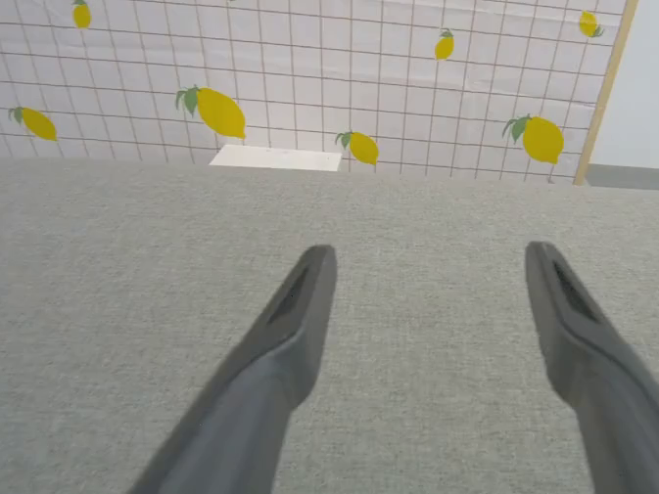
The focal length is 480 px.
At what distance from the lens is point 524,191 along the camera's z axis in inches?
14.77

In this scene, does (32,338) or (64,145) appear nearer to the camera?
(32,338)

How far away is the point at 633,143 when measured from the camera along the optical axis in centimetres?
101.1

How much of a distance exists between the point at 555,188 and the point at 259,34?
0.623 meters

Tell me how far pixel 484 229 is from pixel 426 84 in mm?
582

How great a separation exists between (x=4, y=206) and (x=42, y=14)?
2.179 ft

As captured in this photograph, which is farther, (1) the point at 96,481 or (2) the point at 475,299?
(2) the point at 475,299

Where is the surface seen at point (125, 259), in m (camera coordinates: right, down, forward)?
(-0.118, 0.007, 0.306)

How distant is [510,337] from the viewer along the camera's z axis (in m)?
0.240

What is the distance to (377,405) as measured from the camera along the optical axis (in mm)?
214

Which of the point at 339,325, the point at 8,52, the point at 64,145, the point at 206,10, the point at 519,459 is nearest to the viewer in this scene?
the point at 519,459

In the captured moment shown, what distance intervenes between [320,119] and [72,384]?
0.738 meters

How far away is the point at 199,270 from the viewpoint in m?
0.295

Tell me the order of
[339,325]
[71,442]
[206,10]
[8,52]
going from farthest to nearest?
[8,52] → [206,10] → [339,325] → [71,442]

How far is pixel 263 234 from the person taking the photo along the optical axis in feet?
1.068

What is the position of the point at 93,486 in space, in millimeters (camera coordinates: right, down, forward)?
(-86, 88, 195)

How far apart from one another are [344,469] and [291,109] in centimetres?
78.8

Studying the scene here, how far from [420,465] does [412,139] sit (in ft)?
2.539

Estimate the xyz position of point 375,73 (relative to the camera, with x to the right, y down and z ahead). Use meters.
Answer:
(0.079, -0.306, 0.836)

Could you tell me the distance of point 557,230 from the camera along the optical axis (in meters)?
0.324

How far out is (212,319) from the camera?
261 mm

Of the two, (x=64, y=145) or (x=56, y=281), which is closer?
(x=56, y=281)

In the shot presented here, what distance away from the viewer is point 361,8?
0.777 metres
